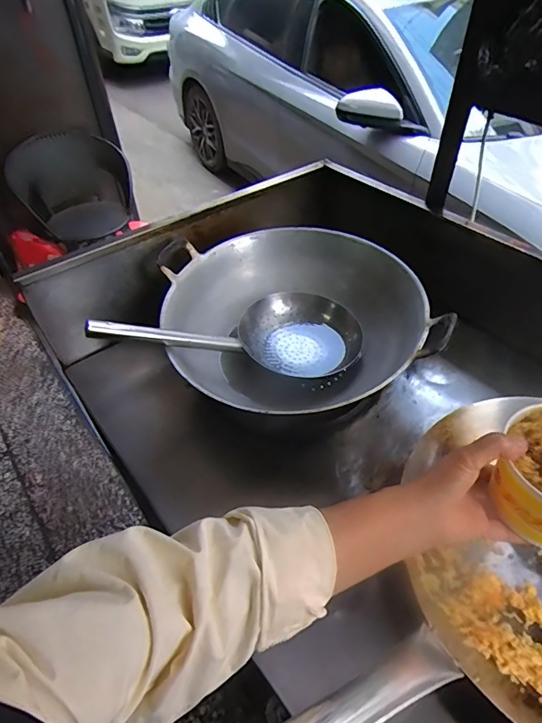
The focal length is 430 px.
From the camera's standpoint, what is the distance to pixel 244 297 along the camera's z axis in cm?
76.6

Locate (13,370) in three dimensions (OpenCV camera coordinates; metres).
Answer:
(-0.938, 0.032, 1.580)

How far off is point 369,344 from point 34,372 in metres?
1.38

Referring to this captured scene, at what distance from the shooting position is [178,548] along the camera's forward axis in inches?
12.29

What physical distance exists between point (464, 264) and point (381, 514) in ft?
1.57

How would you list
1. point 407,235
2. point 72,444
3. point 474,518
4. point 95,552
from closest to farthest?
1. point 95,552
2. point 474,518
3. point 407,235
4. point 72,444

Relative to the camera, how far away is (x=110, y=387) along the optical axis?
2.403ft

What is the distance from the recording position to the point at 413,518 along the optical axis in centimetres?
35.7

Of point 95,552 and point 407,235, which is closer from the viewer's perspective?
point 95,552

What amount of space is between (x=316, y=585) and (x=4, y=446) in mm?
1385

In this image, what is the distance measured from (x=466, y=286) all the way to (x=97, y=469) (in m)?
1.21

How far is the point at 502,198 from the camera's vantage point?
123.9 centimetres

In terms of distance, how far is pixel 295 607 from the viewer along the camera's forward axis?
32.4 cm

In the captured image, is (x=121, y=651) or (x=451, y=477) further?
(x=451, y=477)

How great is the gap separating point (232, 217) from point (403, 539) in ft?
1.99

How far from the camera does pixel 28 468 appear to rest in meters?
1.35

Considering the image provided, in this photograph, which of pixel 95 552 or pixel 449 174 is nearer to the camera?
pixel 95 552

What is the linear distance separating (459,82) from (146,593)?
0.69 meters

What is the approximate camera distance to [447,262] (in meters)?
0.69

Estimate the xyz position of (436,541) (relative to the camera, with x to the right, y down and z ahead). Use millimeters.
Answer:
(137, 149, 359)

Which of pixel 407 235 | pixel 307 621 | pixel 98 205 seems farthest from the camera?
pixel 98 205

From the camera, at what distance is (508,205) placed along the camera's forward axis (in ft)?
4.11

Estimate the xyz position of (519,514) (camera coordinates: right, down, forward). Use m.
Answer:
(0.221, 0.136, 0.385)
